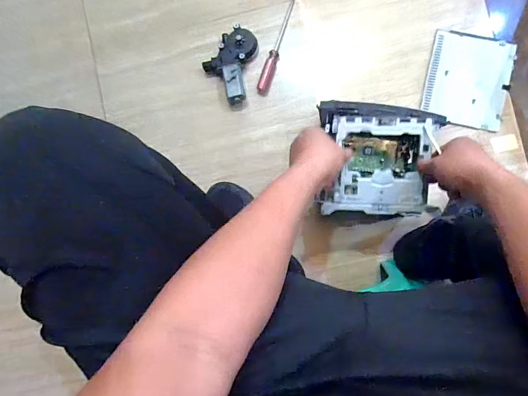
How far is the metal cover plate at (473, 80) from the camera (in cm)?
70.7
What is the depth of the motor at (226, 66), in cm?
71.1
